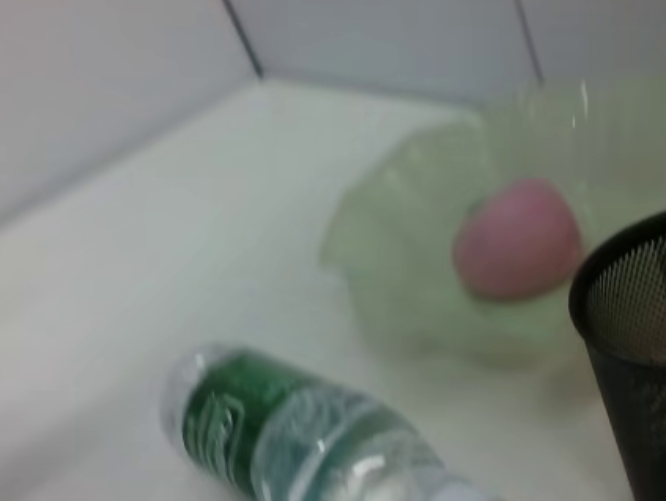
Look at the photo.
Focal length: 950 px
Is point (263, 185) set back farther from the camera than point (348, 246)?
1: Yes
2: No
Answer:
1
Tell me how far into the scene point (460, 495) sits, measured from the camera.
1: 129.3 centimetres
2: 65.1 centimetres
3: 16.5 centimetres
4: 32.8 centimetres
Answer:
4
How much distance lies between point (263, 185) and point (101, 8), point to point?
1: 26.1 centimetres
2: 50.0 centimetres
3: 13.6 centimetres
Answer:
1
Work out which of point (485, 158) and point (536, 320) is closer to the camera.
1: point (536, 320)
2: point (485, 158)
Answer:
1
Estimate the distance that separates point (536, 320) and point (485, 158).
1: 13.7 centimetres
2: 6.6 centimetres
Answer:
1
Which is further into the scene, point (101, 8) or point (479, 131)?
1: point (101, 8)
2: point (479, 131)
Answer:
1
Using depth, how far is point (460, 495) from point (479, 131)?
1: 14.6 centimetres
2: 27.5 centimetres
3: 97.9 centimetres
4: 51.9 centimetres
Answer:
2
